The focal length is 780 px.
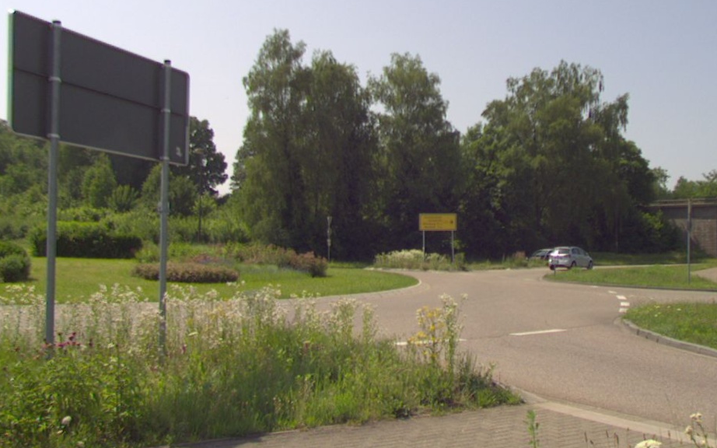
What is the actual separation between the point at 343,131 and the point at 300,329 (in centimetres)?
5460

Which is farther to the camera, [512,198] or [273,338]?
[512,198]

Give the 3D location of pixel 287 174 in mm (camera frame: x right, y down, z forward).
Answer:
(-5789, -3962, 64299)

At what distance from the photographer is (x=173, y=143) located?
30.5ft

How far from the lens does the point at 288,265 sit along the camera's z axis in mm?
28072

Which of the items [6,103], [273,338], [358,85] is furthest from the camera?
[358,85]

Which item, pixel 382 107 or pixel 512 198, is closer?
pixel 382 107

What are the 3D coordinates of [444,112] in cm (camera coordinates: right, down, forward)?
(779, -983, 6977)

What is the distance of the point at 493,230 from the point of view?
238 feet

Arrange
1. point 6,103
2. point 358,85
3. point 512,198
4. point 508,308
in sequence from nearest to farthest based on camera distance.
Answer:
point 6,103 < point 508,308 < point 358,85 < point 512,198

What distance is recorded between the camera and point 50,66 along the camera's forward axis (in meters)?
7.51

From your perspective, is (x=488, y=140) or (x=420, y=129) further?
(x=488, y=140)

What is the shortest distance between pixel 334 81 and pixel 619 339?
52876 millimetres

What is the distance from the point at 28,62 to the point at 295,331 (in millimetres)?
4418

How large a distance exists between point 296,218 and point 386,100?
13518 mm

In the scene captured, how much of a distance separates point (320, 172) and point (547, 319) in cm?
4693

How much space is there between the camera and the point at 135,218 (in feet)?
255

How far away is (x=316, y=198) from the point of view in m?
64.7

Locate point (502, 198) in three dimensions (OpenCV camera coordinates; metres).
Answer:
(13.96, -2.38, 74.21)

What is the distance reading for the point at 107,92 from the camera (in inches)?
327

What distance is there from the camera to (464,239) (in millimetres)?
73679

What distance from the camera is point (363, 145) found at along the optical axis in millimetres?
65125

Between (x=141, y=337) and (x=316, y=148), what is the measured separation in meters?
58.8
